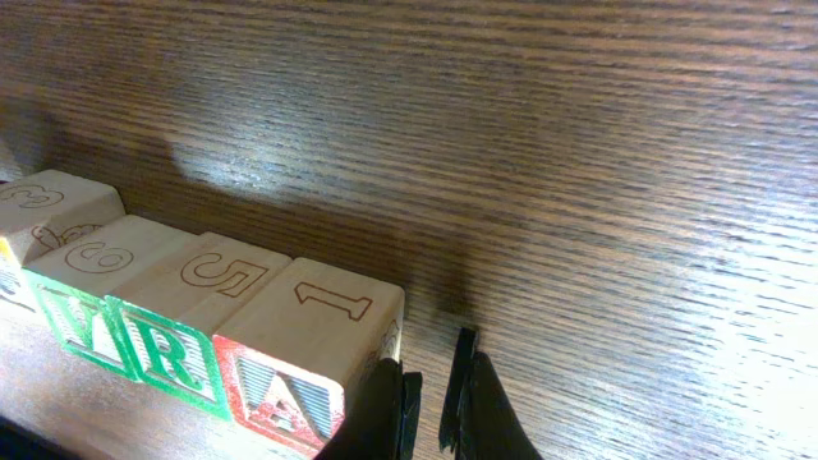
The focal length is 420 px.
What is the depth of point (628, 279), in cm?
7.8
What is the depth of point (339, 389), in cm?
7.6
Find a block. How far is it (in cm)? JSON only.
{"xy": [302, 343], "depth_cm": 8.1}
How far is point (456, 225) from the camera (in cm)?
8.6
